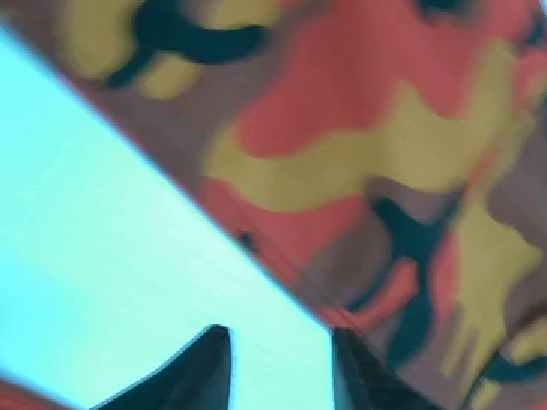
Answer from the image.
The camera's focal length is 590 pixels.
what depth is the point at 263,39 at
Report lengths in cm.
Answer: around 25.3 cm
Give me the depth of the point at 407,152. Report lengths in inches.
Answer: around 10.8 in
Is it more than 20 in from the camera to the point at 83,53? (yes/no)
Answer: no
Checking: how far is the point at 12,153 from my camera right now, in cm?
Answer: around 22.0 cm
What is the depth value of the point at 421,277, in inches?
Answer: around 11.4 in
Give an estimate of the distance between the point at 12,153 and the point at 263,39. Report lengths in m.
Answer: around 0.108 m
